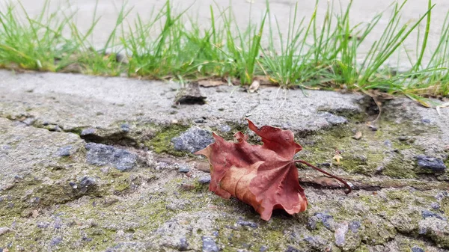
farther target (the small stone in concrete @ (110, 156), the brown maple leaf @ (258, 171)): The small stone in concrete.
